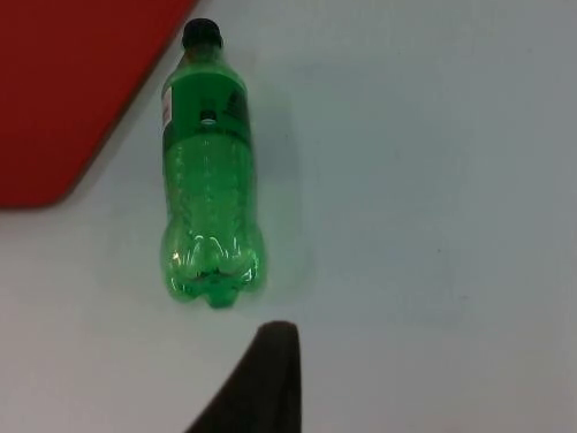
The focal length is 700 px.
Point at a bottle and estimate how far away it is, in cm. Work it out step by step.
Pixel: (212, 253)
Endpoints: (164, 162), (252, 162)
Apparent size = 252 - 164 = 88 px
Real size ~ 5.7 cm
Depth = focal length * real size / apparent size = 700 * 5.7 / 88 = 45.3 cm
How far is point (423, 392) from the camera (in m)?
0.40
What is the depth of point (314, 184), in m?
0.50
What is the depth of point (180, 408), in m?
0.40
